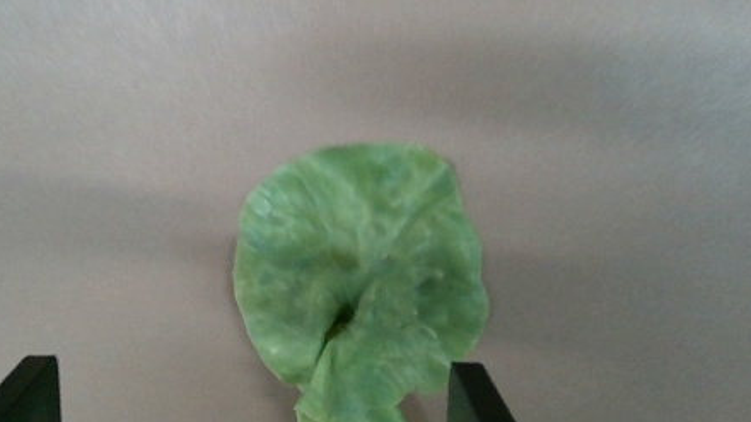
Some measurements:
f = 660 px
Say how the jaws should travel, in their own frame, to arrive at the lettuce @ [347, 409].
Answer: 30mm right, 53mm down, 97mm forward.
